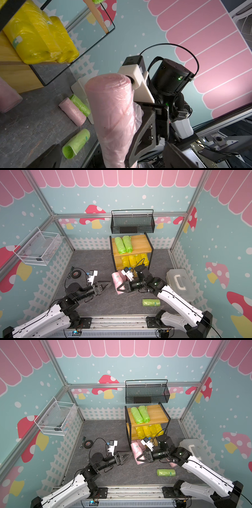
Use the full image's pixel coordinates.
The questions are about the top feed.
Quick one: gripper-relative move to the pale pink roll at column 110, row 117, all three components?

0.0in to the left / 0.6in up / 1.0in forward

